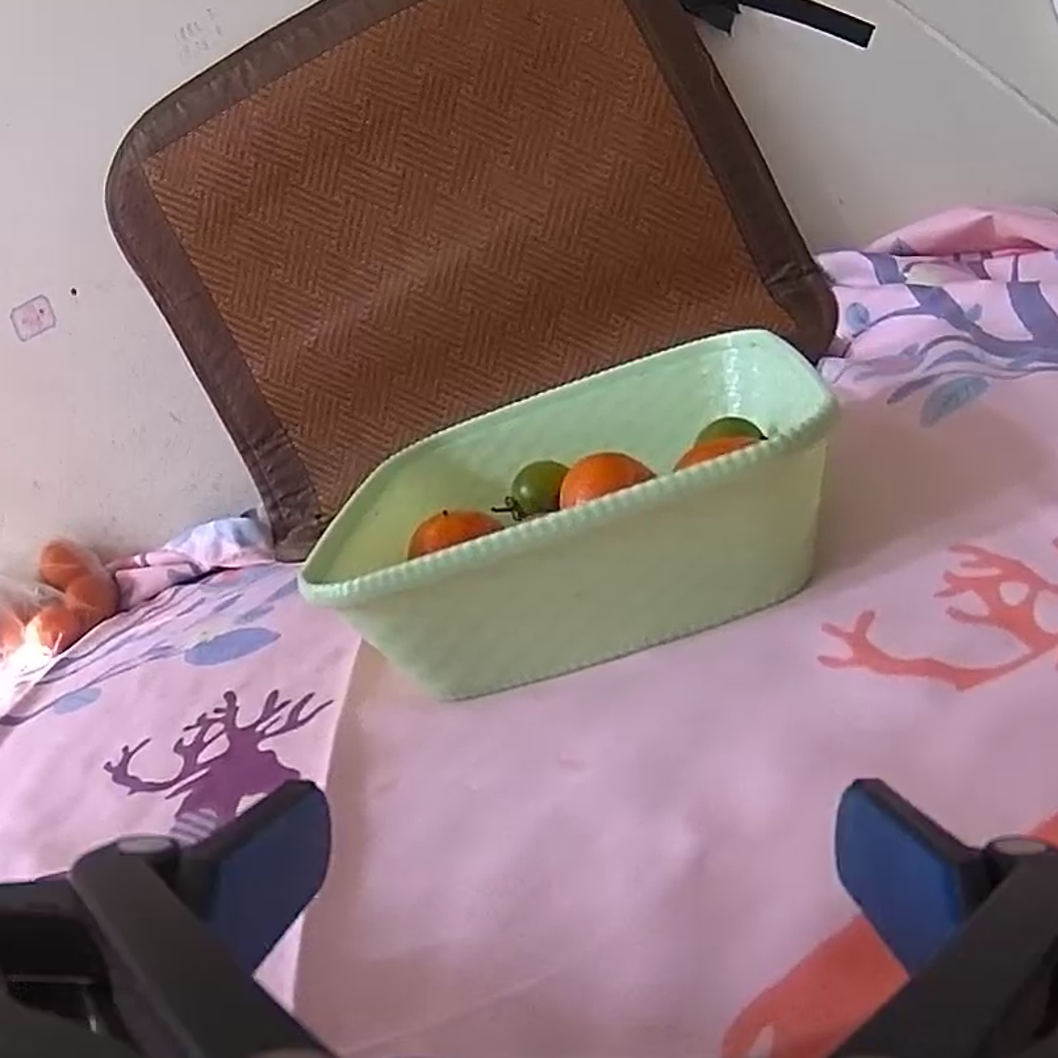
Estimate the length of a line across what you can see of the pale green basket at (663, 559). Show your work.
Physical span ≈ 14.3 cm
Opposite edges: (330, 608), (826, 443)
Span in pixels = √((826 − 330)² + (608 − 443)²) = 523 px
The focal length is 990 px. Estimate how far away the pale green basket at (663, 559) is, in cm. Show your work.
Depth = focal length × physical span / span in pixels = 990 × 14.3 / 523 = 27.1 cm
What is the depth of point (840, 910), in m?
0.17
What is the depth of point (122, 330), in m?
0.59
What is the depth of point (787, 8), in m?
0.54
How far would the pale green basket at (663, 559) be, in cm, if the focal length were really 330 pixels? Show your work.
Depth = focal length × physical span / span in pixels = 330 × 14.3 / 523 = 9.0 cm
